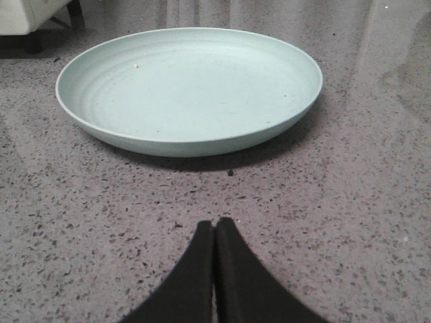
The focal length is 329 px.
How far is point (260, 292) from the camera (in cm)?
7.1
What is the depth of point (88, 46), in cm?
37.5
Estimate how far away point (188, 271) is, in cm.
8.0
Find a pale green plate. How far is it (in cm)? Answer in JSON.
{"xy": [188, 87], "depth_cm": 28.6}
